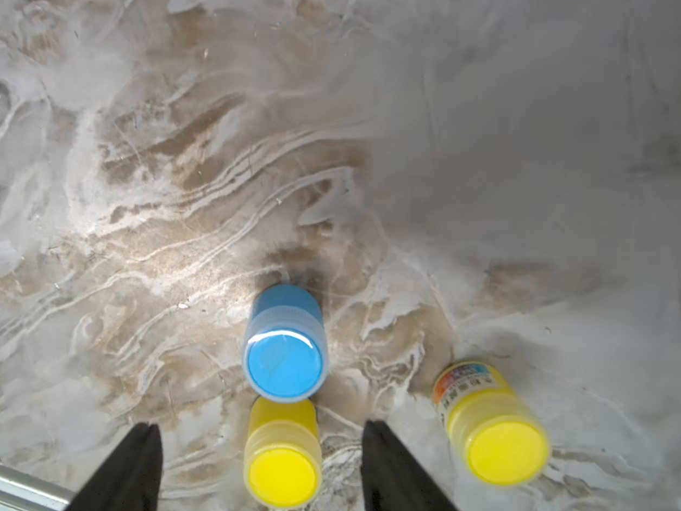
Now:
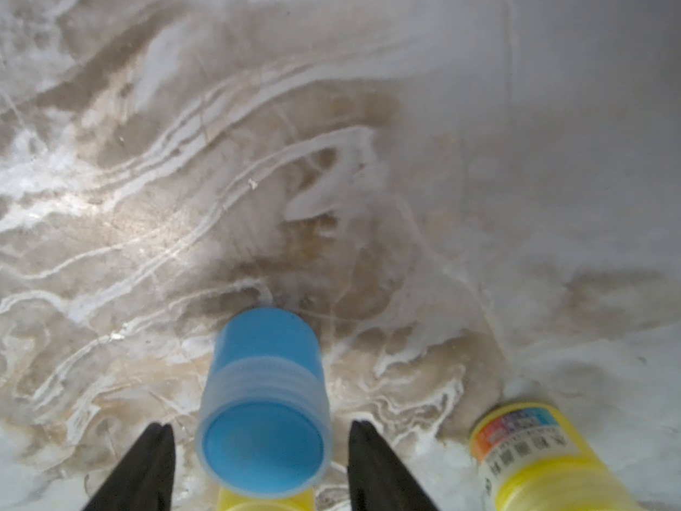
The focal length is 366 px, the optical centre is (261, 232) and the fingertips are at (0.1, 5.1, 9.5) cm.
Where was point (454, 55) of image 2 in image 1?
[399, 126]
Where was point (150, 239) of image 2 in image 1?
[211, 236]
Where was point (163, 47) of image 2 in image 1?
[229, 120]
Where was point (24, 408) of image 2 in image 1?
[109, 362]
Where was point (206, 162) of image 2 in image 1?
[250, 187]
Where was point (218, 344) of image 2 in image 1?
[251, 312]
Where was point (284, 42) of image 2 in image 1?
[299, 118]
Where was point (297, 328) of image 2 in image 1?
[306, 296]
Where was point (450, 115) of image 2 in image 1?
[399, 160]
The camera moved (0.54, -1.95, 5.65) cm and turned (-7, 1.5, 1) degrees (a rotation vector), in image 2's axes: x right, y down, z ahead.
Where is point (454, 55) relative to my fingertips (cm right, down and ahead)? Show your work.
Match in image 1: (399, 126)
Lens distortion: small
Without the rotation = (399, 126) rotated by (7, -1.5, -1) degrees = (392, 74)
Parallax in x = 392 − 454 = -62 px
Pixels from centre = 392 − 261 = 131 px
Depth = (focal length × move right − pixels from centre × move ahead) / parallax = (366 × 0.54 − 131 × 5.65) / (-62) = (197.64 − 740.15) / (-62) = -542.51 / (-62) = 8.8 cm
Right of the camera ≈ 4.6 cm
Down from the camera ≈ -3.9 cm
Offset = (right, down, depth) − fingertips = (4.6, -3.9, 8.8) − (0.1, 5.1, 9.5) = (4.5, -9.0, -0.7) cm
Between the fingers? no
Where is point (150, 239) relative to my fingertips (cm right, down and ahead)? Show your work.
Match in image 1: (211, 236)
Lens distortion: small
Without the rotation = (211, 236) rotated by (7, -1.5, -1) degrees = (201, 192)
Parallax in x = 201 − 150 = 51 px
Pixels from centre = 201 − 261 = -60 px
Depth = (focal length × move right − pixels from centre × move ahead) / parallax = (366 × 0.54 − (-60) × 5.65) / 51 = (197.64 − (-339)) / 51 = 536.64 / 51 = 10.5 cm
Right of the camera = (x − centre x) × depth / focal length = (150 − 261) × 10.5 / 366 = -3.2 cm
Down from the camera = (y − centre y) × depth / focal length = (239 − 232) × 10.5 / 366 = 0.2 cm
Offset = (right, down, depth) − fingertips = (-3.2, 0.2, 10.5) − (0.1, 5.1, 9.5) = (-3.3, -4.9, 1.0) cm
Between the fingers? no
